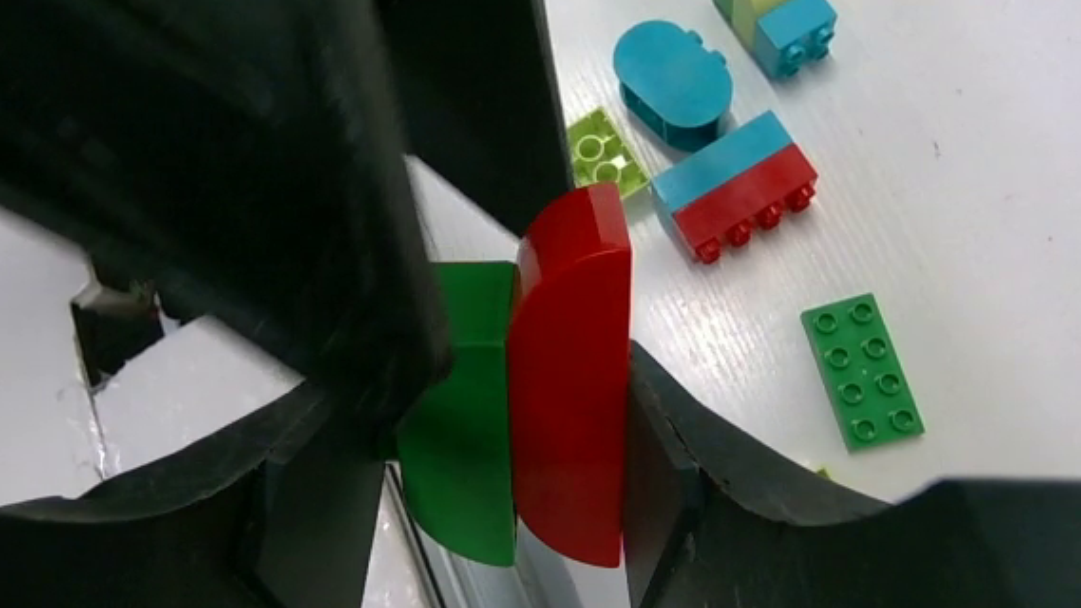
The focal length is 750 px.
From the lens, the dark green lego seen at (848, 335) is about 0.329 m away.
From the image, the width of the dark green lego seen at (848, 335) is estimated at 0.033 m.
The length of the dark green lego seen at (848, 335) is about 0.063 m.
